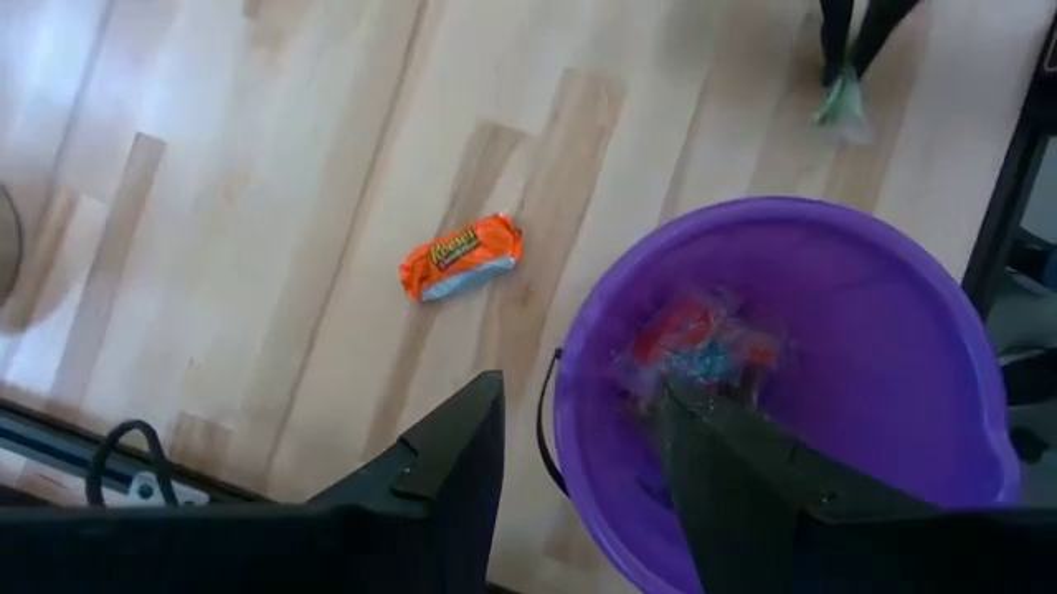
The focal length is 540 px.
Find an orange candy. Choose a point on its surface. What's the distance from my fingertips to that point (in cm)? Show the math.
Where the fingertips would meet: at (582, 395), depth ~ 11.0 cm
Orange candy: at (459, 261), depth ~ 32.9 cm
Forward = object depth - fingertip depth = 32.9 - 11.0 = 21.9 cm
Right of the fingertips ~ -5.5 cm
Down from the fingertips ~ -4.4 cm
Distance = sqrt(forward**2 + right**2 + down**2) = sqrt(21.9**2 + (-5.5)**2 + (-4.4)**2) = 23.0 cm
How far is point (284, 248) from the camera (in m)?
0.353
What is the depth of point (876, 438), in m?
0.244
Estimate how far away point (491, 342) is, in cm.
34.3
